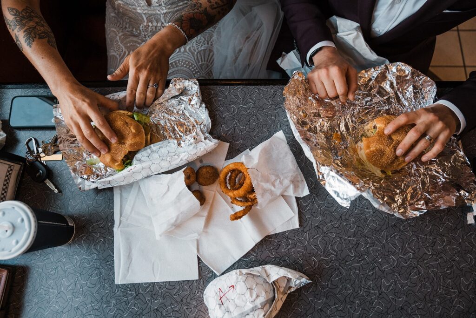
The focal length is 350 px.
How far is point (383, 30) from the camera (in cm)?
81.5
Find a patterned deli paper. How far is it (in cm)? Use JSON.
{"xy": [157, 157], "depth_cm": 73.0}
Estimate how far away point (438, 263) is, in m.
0.71
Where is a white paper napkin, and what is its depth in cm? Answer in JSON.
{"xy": [148, 248], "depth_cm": 70.8}
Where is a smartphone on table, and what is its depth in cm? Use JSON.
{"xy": [32, 111], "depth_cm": 76.5}
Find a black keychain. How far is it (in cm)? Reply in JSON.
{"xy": [36, 165], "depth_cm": 74.1}
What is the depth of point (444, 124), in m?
0.70
